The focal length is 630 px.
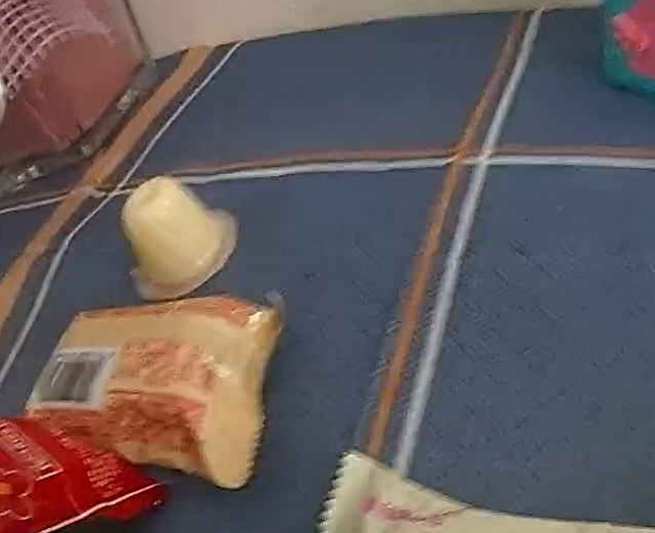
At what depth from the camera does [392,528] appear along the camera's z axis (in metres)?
0.140

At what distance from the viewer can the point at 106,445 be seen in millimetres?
187

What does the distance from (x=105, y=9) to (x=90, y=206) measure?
0.143 m

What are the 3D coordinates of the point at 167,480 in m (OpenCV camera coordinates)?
(-0.054, 0.065, 0.191)

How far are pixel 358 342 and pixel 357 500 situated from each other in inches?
2.41

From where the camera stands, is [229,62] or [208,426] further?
[229,62]

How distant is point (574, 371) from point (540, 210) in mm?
71

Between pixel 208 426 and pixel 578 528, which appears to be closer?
pixel 578 528

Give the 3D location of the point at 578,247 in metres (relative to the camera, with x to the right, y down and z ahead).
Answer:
(0.083, -0.008, 0.200)

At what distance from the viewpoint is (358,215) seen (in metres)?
0.245

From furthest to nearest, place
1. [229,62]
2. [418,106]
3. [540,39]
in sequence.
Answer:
[229,62] > [540,39] > [418,106]

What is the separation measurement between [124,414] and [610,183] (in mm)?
186

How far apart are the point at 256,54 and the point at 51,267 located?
0.622 feet

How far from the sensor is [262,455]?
0.186 meters

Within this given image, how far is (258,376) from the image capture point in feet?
0.602

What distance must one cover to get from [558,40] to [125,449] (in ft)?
0.934

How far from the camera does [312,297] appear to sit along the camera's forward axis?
0.733ft

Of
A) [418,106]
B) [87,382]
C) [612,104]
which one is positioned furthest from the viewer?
[418,106]

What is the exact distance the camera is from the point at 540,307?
0.188 m

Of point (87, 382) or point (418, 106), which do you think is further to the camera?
point (418, 106)

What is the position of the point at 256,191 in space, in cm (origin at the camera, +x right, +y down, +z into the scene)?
(-3.2, -3.4, 28.0)

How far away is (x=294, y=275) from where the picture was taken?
233 millimetres

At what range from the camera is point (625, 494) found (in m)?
0.139
